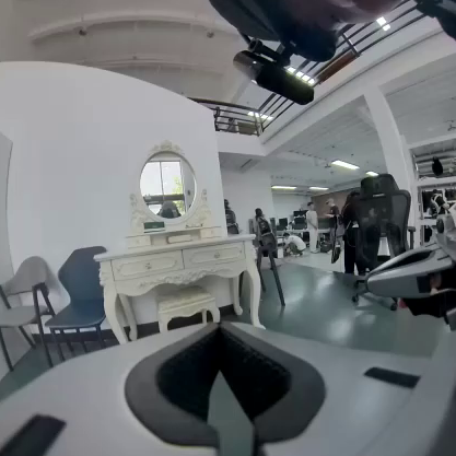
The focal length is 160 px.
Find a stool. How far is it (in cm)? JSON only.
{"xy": [185, 302], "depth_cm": 90.1}
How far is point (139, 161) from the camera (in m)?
1.063
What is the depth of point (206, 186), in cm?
124.4
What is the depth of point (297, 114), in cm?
182.2
